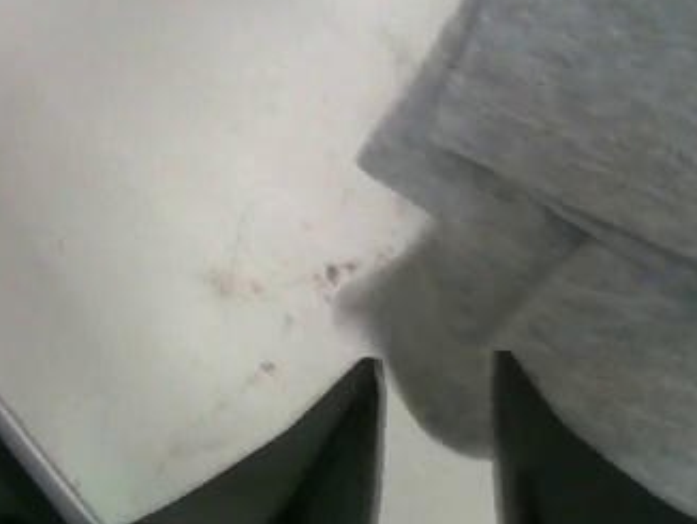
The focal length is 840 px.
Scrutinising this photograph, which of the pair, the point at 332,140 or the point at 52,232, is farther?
the point at 52,232

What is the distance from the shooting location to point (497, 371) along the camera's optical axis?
0.589 ft

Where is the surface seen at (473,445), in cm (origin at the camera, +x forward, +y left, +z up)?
(19.3, -2.9, -4.3)

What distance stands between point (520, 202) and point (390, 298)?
42mm

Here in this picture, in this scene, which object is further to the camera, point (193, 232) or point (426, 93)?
point (193, 232)

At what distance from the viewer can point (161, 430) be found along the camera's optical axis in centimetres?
25.3

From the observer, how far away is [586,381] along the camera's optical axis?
168mm

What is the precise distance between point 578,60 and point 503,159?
26 millimetres

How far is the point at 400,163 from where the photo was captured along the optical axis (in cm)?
20.5

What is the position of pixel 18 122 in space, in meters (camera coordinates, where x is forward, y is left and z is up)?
(0.286, 0.105, 0.045)

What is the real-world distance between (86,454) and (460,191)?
151mm

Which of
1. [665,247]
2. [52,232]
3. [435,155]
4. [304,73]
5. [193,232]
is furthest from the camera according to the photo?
[52,232]

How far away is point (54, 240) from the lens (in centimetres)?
27.7

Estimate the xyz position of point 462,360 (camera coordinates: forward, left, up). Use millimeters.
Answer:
(193, -27, -23)

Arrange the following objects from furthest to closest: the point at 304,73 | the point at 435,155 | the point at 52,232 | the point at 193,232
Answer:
the point at 52,232 > the point at 193,232 > the point at 304,73 > the point at 435,155

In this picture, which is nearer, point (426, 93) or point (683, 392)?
point (683, 392)

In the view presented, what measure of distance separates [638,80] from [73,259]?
0.186 meters

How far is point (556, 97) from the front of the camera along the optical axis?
16.5 centimetres

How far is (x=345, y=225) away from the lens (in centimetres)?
21.4

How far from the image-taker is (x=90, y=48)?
0.265 m

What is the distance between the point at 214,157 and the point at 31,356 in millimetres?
100

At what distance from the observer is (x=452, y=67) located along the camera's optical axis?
190 mm
